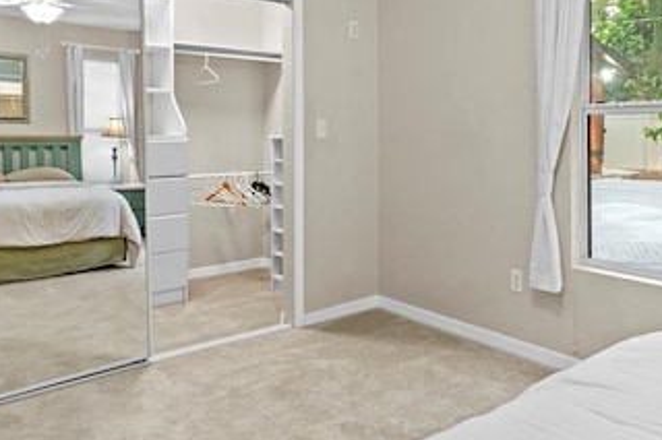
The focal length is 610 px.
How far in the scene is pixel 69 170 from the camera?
10.2 feet

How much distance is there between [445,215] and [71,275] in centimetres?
207

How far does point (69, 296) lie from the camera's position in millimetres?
3266

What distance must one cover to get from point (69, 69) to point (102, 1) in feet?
1.26

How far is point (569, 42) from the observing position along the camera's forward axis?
9.01 ft

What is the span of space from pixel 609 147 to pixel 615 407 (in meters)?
1.92

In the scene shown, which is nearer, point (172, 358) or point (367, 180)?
point (172, 358)

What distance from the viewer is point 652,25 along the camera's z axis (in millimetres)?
2618

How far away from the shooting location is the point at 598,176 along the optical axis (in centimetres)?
292

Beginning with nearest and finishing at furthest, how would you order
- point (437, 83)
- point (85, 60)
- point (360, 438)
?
point (360, 438), point (85, 60), point (437, 83)

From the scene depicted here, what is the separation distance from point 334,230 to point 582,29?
6.45 ft

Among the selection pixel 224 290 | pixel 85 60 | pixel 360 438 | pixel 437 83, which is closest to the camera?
pixel 360 438

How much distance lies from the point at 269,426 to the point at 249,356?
809mm

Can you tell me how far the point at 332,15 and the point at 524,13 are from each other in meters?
1.27

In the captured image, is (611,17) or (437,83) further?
(437,83)

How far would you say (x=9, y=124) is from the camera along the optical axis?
2.87m

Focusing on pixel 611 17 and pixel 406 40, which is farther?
pixel 406 40

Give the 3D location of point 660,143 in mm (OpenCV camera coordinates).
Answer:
(1533, -356, 2678)

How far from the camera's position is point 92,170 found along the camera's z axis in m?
3.17

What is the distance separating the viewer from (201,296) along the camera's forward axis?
4559mm

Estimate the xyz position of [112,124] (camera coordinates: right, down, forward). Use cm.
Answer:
(-111, -50, 317)

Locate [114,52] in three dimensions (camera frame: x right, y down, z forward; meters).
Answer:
(-1.10, -0.87, 3.11)

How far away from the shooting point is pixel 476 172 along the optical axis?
3.40 metres
